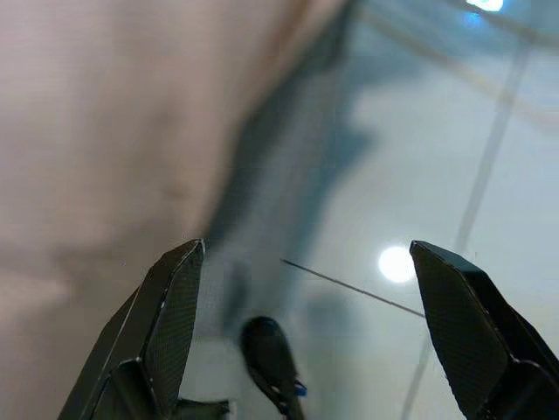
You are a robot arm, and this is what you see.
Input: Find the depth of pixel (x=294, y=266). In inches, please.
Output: About 23 inches.
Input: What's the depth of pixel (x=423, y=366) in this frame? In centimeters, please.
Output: About 54 centimeters.
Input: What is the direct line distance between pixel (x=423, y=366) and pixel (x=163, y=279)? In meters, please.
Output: About 0.57 meters.
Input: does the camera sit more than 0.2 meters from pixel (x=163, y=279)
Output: No.
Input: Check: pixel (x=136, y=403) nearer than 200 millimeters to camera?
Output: Yes.
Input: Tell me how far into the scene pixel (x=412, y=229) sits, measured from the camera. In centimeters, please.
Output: About 57 centimeters.
